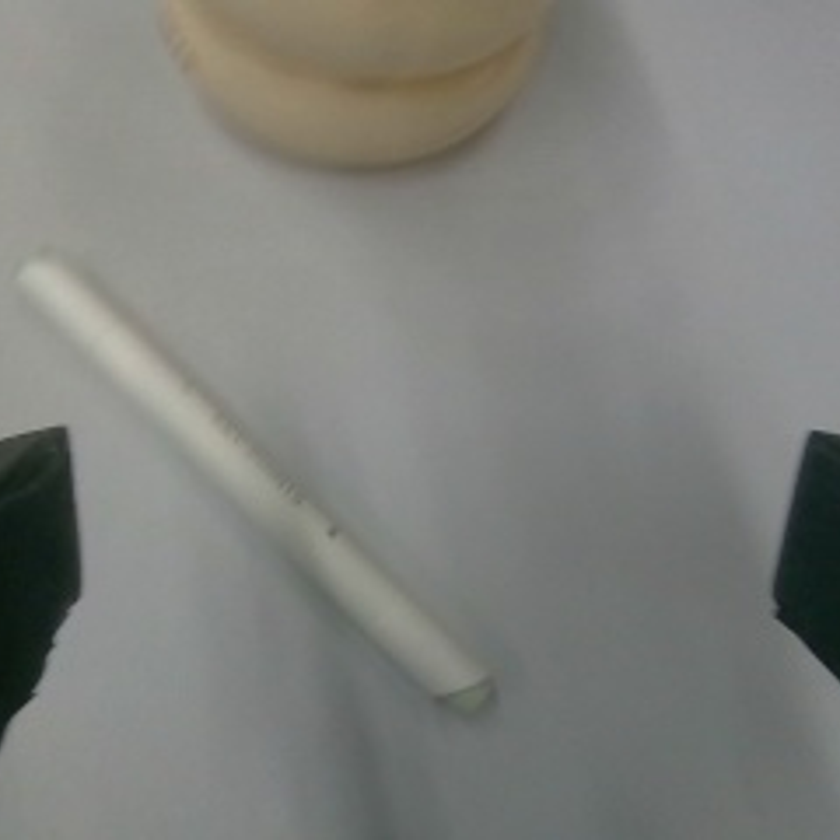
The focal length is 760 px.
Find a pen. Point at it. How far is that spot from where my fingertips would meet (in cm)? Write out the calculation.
Where the fingertips would meet: at (409, 464), depth ≈ 11.2 cm
Pen: at (257, 481), depth ≈ 17.9 cm
Forward = object depth - fingertip depth = 17.9 - 11.2 = 6.7 cm
Right of the fingertips ≈ -3.0 cm
Down from the fingertips ≈ 0.8 cm
Straight-line distance = √(forward² + right² + down²) = √(6.7² + (-3.0)² + 0.8²) = 7.4 cm
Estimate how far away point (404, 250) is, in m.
0.205
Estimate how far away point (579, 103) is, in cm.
22.5
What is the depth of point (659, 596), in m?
0.185
